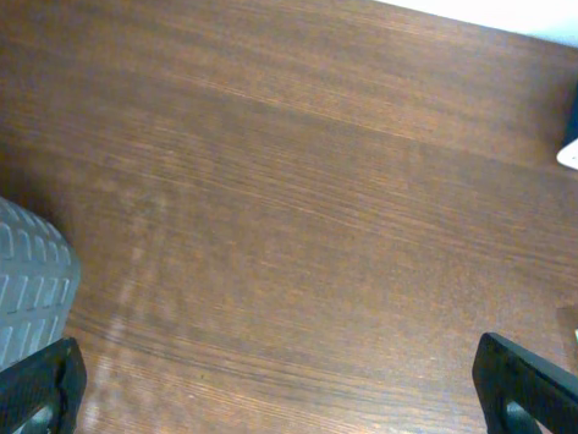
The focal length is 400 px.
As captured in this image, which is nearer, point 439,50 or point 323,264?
point 323,264

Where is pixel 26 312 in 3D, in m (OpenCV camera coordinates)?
(-0.186, 0.068, 0.276)

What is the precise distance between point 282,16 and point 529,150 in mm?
300

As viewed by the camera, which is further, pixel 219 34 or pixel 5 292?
pixel 219 34

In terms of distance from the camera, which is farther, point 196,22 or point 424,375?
point 196,22

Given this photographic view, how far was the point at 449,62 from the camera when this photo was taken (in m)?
0.43

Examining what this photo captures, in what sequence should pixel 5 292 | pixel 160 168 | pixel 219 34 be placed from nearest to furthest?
pixel 5 292, pixel 160 168, pixel 219 34

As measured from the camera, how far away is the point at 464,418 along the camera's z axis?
0.36 metres

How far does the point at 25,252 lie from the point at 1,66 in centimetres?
27.8

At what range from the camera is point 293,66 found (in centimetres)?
42.6

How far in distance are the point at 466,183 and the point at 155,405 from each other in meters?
0.37

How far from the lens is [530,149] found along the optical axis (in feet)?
1.35

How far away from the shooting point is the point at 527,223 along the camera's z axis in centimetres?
39.8

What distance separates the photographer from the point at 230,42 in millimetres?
431

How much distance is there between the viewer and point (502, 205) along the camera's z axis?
0.40 metres

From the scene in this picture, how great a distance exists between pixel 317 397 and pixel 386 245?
0.16m

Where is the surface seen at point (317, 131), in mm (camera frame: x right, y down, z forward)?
(29, -89, 413)

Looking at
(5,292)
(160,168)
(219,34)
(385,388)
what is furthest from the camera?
(219,34)

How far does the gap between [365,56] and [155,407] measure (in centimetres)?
40.9

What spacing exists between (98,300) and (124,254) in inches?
1.91

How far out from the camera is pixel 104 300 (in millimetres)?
375

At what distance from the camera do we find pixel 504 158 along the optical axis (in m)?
0.41

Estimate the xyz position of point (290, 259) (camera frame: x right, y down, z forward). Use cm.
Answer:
(0.1, 4.2, 38.7)
